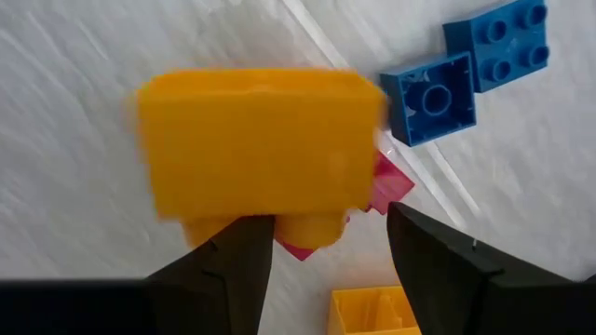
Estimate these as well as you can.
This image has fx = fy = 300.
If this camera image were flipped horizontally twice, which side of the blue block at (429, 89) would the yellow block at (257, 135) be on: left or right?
Left.

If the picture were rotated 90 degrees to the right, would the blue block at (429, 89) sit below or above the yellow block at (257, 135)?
Below.

